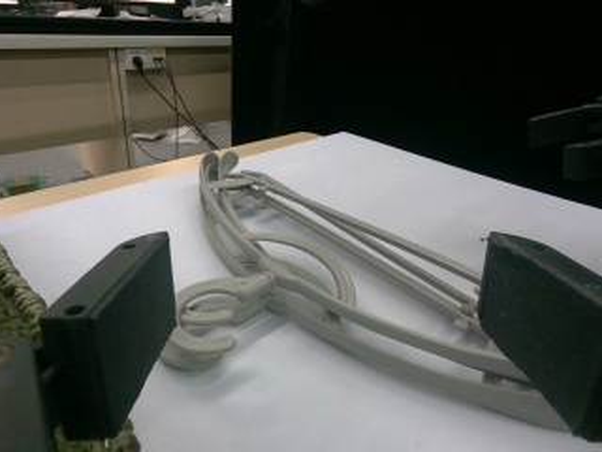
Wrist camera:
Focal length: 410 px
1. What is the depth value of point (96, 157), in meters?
Its depth is about 1.879 m.
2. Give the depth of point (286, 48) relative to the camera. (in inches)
About 54.1 in.
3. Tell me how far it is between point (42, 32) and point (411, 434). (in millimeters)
The distance is about 1516 mm.
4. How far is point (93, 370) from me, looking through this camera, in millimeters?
Looks like 65 mm.
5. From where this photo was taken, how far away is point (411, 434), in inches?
It's about 8.9 in away.
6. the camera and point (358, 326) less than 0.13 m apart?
No.
